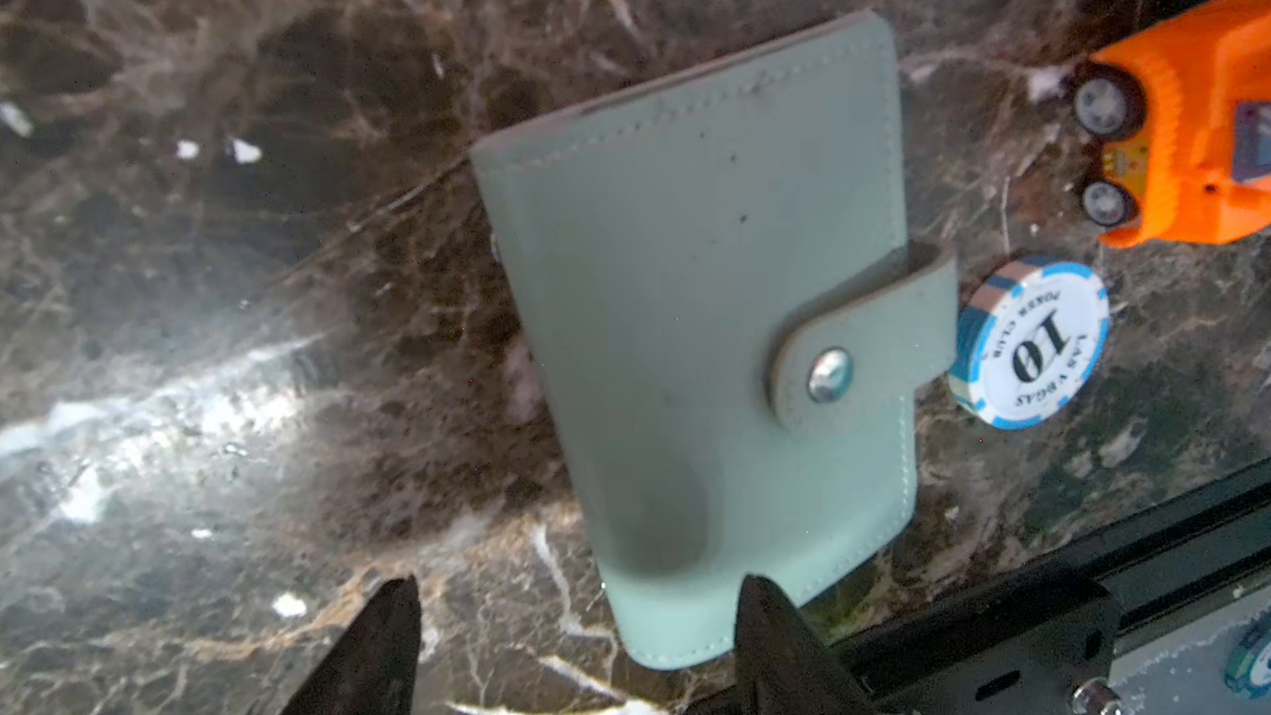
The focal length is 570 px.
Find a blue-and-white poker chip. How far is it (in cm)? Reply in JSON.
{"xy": [1028, 344], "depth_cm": 13.3}
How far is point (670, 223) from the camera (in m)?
0.088
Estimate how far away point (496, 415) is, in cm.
11.1
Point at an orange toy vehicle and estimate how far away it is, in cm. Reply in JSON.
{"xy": [1223, 120], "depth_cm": 10.5}
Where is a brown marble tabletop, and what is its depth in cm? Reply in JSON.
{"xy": [120, 198], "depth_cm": 8.6}
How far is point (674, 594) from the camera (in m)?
0.107
